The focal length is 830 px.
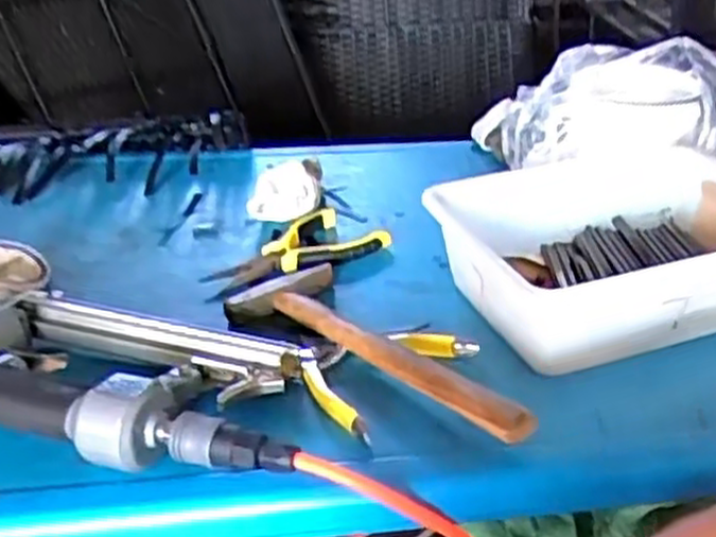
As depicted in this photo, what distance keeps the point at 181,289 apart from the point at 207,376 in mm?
167

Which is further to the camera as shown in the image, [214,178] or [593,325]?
[214,178]

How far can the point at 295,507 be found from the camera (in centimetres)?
48.9

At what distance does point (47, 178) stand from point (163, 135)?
0.12 meters

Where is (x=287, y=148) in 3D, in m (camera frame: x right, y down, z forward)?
(-0.074, -0.135, 0.998)

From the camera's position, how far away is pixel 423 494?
48.4 centimetres

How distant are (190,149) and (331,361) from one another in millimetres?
440

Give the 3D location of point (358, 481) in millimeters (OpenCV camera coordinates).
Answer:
(1, 122, 471)

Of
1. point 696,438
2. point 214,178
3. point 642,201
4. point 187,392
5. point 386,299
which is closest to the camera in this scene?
point 696,438

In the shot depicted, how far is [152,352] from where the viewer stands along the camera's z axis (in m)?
0.59

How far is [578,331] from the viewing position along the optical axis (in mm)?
541

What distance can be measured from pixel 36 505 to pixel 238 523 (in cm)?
11.3

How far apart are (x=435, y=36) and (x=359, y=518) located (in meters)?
1.90

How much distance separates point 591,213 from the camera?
30.17 inches

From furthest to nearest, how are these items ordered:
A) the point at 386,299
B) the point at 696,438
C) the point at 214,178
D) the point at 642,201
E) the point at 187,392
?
the point at 214,178 > the point at 642,201 > the point at 386,299 > the point at 187,392 > the point at 696,438

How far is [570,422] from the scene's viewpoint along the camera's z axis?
1.707 feet

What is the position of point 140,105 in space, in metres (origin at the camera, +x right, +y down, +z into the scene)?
(-0.436, -0.330, 1.858)

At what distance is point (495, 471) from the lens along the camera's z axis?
1.607 feet

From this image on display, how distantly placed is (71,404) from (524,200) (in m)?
0.40

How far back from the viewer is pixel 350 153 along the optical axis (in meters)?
0.96

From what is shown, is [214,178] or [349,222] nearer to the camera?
[349,222]

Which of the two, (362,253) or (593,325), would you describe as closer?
(593,325)

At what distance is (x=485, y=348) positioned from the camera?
1.940ft
